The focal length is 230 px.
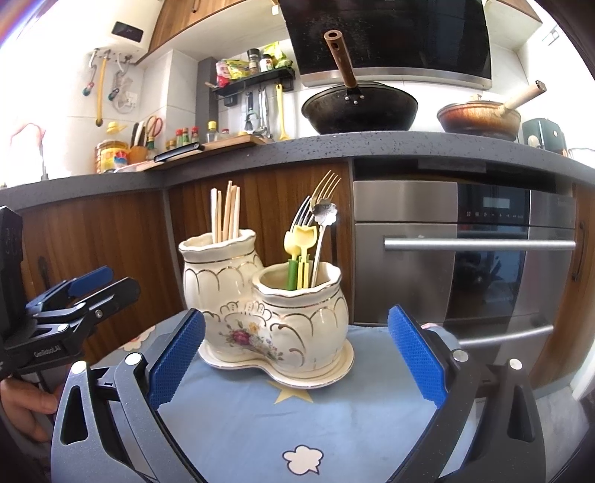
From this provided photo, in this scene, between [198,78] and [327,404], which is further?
[198,78]

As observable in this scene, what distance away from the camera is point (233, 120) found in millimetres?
1026

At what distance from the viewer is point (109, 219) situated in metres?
0.38

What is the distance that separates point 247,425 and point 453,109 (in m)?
0.84

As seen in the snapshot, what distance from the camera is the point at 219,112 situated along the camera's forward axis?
1.03 meters

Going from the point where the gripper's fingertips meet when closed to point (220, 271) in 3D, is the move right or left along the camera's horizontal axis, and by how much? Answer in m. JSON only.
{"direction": "left", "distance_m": 0.072}

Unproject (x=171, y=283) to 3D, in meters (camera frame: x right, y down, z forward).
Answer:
(-0.357, 0.108, 0.572)

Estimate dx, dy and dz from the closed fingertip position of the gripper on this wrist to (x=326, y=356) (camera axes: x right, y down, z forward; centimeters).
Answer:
(2.5, 6.4, 6.0)

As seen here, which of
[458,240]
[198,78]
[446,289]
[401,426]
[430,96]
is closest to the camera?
[401,426]

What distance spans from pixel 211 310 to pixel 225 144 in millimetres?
324

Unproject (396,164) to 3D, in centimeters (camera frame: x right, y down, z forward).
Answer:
(19.6, -16.2, 40.8)

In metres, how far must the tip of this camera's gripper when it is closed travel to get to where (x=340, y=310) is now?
0.08

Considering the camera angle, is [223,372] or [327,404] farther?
[223,372]

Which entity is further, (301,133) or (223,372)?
(301,133)

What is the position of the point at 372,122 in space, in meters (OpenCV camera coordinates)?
(0.196, -0.326, 0.519)

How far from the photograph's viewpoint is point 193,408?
171 mm

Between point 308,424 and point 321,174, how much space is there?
38.9 cm

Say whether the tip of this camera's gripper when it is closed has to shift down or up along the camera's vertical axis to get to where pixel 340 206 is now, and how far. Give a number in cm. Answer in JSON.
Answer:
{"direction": "up", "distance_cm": 10.9}

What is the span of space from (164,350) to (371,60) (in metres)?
1.08

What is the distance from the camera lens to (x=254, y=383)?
8.41 inches

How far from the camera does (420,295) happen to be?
0.41 m

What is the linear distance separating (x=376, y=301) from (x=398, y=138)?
31.4cm

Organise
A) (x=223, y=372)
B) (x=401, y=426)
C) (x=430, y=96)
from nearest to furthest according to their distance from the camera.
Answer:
(x=401, y=426) → (x=223, y=372) → (x=430, y=96)

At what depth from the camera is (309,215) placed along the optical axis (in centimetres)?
25.2

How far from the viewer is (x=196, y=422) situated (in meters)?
0.15

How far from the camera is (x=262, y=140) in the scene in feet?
1.39

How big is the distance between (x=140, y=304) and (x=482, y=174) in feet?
2.88
